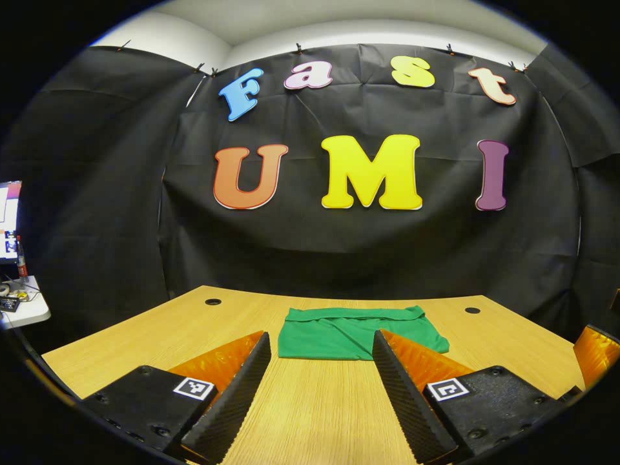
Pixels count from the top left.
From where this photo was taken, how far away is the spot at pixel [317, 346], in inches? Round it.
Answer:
15 in from the camera.
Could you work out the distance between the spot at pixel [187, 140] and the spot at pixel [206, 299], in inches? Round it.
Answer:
Straight line: 31 in.
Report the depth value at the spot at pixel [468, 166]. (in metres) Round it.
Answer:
Somewhere near 0.51 m.
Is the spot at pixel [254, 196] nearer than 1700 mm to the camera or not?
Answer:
yep
